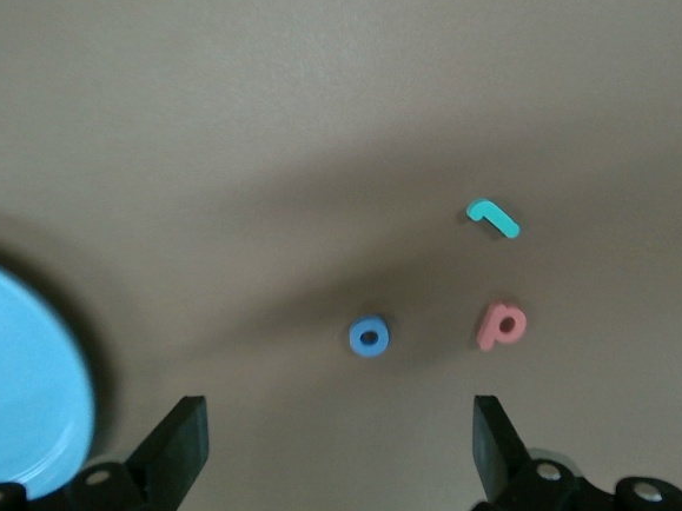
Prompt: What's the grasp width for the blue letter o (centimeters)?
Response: about 2.4 centimeters

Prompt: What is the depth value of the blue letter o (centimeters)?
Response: about 28.6 centimeters

